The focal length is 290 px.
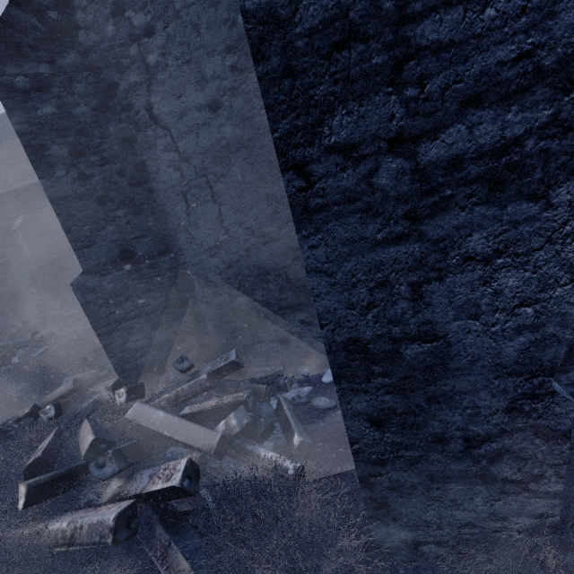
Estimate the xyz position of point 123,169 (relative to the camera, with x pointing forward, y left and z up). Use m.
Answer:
(3.96, 2.26, 1.63)

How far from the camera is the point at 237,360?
4.32 m

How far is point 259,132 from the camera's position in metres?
3.59

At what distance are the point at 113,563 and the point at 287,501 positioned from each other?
1.46 meters

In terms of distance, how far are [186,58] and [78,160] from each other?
1.89m

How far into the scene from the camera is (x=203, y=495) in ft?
8.04

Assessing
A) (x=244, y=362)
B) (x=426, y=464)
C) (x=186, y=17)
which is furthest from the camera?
(x=244, y=362)

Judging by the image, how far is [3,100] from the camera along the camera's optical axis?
3359mm

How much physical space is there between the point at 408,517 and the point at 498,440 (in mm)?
819

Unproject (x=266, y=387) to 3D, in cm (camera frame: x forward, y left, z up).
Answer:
(390, 27, -136)

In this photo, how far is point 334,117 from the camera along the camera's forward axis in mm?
1209

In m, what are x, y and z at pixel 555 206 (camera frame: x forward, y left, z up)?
(1.17, -1.09, 0.33)

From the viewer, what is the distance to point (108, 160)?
386 centimetres

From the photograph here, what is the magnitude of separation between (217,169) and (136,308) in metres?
2.33

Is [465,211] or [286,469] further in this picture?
[286,469]

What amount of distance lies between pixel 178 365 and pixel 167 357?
1.47ft

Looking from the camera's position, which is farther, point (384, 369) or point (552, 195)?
point (384, 369)

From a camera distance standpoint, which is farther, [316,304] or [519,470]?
[519,470]

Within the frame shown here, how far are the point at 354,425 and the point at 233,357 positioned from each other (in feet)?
9.38

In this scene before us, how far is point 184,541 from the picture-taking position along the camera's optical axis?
2.25 metres

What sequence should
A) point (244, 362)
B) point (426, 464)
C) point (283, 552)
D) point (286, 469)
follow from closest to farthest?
point (426, 464)
point (283, 552)
point (286, 469)
point (244, 362)

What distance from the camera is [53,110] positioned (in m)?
3.56

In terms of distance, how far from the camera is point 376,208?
1.30 meters
